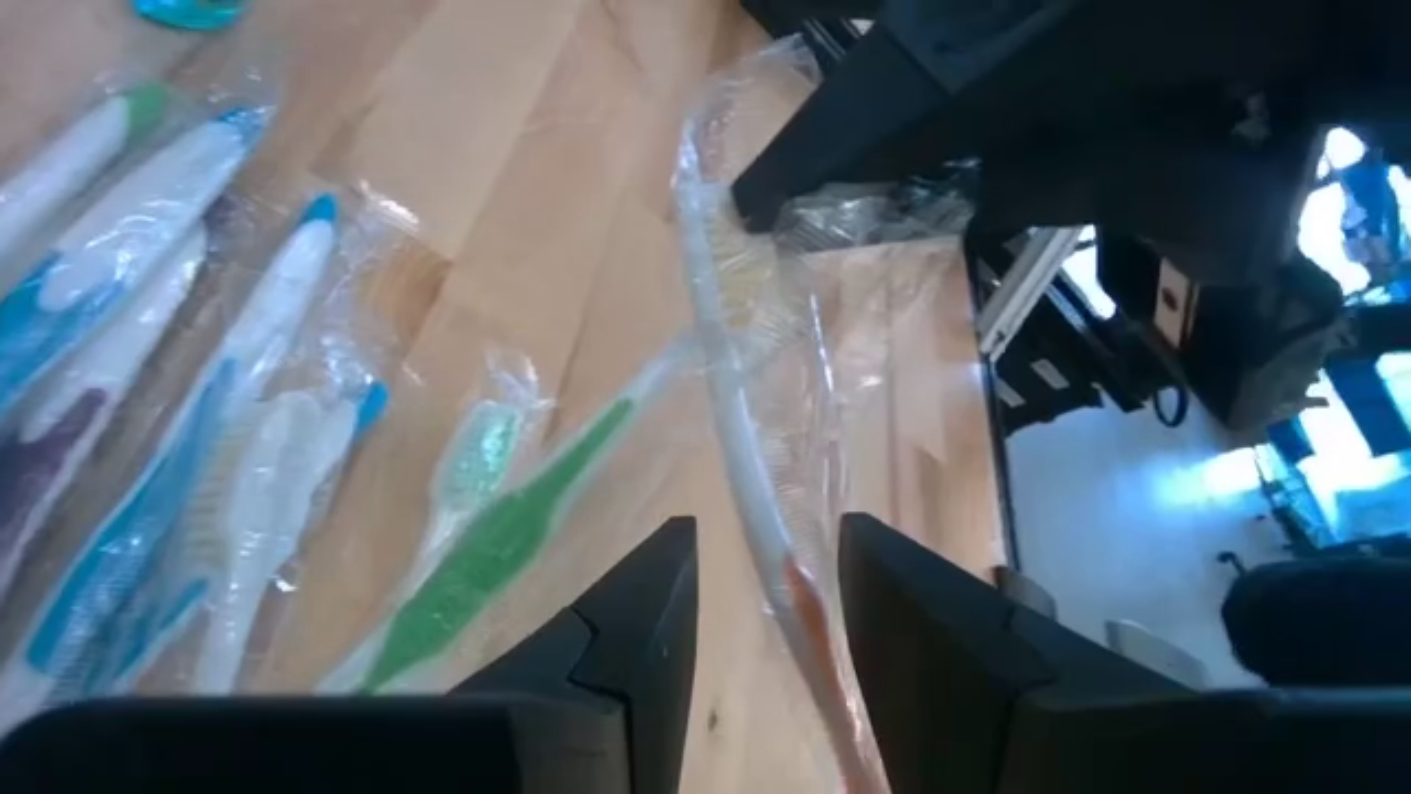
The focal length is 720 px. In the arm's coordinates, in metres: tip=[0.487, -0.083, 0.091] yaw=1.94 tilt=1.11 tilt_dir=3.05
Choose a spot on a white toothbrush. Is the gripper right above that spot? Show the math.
White toothbrush: at (67, 166)
Spot straight below the gripper: (478, 650)
Offset right in the picture: about -0.109 m
Offset up in the picture: about 0.070 m
Picture right, in the arm's axes = (cos(yaw), sin(yaw)) = (cos(1.94), sin(1.94)) = (-0.361, 0.933)
Picture up, in the arm's axes = (-sin(yaw), cos(yaw)) = (-0.933, -0.361)
Move = offset right * picture right + offset up * picture up = -0.109 * (-0.361, 0.933) + 0.070 * (-0.933, -0.361) = (-0.026, -0.127) m
Target = tip + move = (0.487, -0.083) + (-0.026, -0.127) = (0.461, -0.210) m
Distance to move = sqrt((-0.026)^2 + (-0.127)^2) = 0.130 m
Lined up (within 0.02 m)? 0.130 >= 0.02, so no
